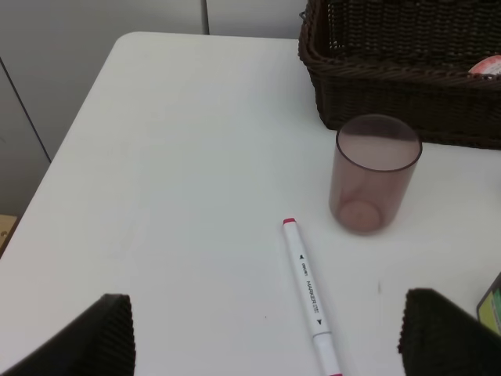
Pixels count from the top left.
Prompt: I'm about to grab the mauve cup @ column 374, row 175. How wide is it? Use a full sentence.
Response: The width of the mauve cup @ column 374, row 175 is 6.0 cm.

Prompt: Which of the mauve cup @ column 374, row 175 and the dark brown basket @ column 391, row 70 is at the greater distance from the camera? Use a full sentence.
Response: Of the pair the mauve cup @ column 374, row 175 and the dark brown basket @ column 391, row 70, the one farther out is the dark brown basket.

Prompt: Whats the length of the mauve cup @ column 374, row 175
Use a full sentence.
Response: The span of the mauve cup @ column 374, row 175 along its longest direction is 10.1 cm.

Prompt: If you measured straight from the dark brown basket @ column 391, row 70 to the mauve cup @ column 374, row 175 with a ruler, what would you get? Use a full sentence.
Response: Going straight from the dark brown basket @ column 391, row 70 to the mauve cup @ column 374, row 175 covers 11.9 cm.

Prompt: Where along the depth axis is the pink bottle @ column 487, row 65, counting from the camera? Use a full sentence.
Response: As far as I can tell, the pink bottle @ column 487, row 65 is 49.5 cm from the camera.

